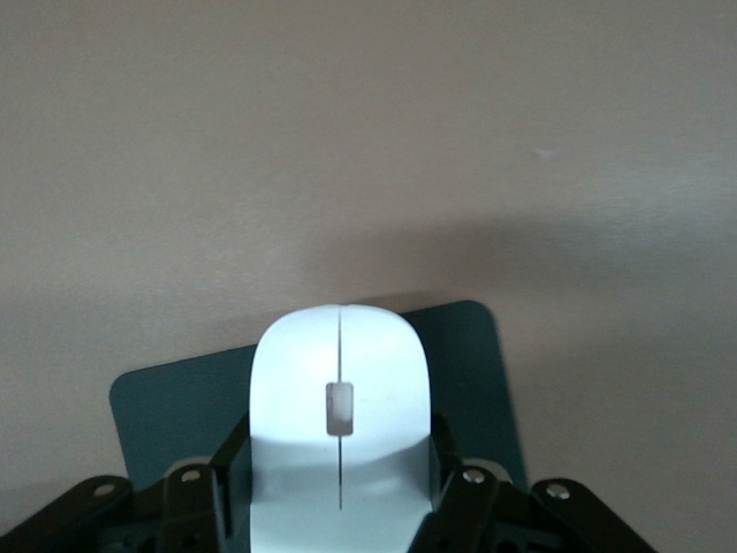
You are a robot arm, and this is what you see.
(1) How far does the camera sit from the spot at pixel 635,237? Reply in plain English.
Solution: The camera sees the spot at pixel 635,237 at a depth of 0.175 metres.
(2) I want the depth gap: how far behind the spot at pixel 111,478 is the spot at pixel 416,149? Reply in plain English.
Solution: Along the optical axis, the spot at pixel 416,149 lies beyond the spot at pixel 111,478 by 0.066 metres.
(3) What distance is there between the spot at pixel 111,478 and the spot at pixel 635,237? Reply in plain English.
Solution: A string stretched from the spot at pixel 111,478 to the spot at pixel 635,237 would measure 0.193 metres.
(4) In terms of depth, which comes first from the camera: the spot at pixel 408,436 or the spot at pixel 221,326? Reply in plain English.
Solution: Between the spot at pixel 408,436 and the spot at pixel 221,326, the one closer to the camera is the spot at pixel 408,436.
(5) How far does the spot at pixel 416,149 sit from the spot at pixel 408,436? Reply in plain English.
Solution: Between the spot at pixel 408,436 and the spot at pixel 416,149, the distance is 0.108 metres.
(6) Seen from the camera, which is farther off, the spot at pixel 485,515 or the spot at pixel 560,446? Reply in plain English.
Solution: Of the spot at pixel 485,515 and the spot at pixel 560,446, the more remote from the camera is the spot at pixel 560,446.
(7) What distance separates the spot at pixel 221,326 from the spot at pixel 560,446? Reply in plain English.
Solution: The straight-line distance between the spot at pixel 221,326 and the spot at pixel 560,446 is 0.146 metres.
